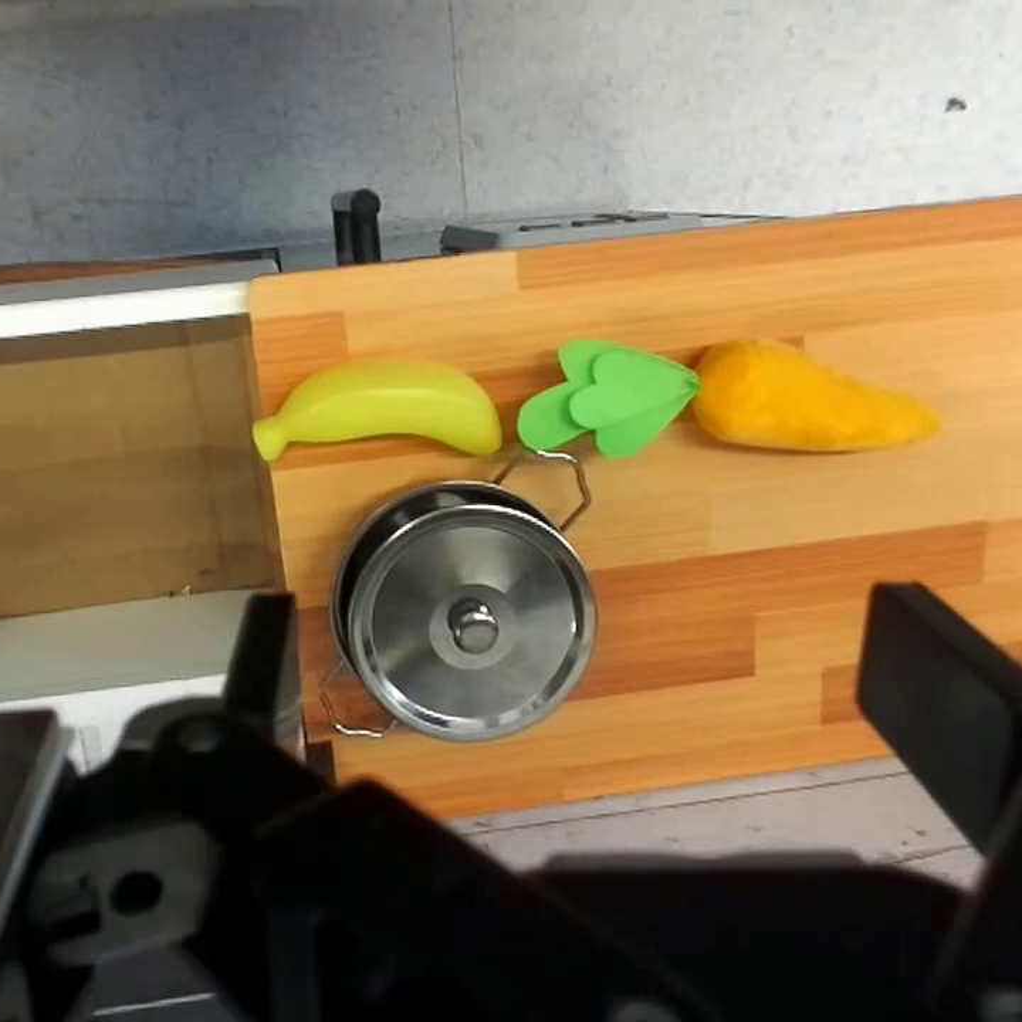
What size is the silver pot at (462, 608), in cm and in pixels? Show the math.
True span ≈ 10.4 cm
Edge pixels: (329, 604), (591, 591)
Span in pixels = sqrt((591 - 329)^2 + (604 - 591)^2) = 262 px
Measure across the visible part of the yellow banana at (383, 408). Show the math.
True span ≈ 8.4 cm
Edge pixels: (278, 411), (493, 405)
Span in pixels = sqrt((493 - 278)^2 + (411 - 405)^2) = 215 px
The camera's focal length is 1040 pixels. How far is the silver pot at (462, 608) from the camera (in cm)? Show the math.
Depth = focal length * true span / span in pixels = 1040 * 10.4 / 262 = 41.3 cm
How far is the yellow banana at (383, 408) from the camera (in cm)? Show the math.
Depth = focal length * true span / span in pixels = 1040 * 8.4 / 215 = 40.6 cm
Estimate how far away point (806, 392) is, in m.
0.40
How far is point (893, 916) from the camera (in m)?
0.09
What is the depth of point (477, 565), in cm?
40.7
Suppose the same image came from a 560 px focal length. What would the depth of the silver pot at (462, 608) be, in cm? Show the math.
Depth = focal length * true span / span in pixels = 560 * 10.4 / 262 = 22.2 cm
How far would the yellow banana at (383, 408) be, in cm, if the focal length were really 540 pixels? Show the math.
Depth = focal length * true span / span in pixels = 540 * 8.4 / 215 = 21.1 cm
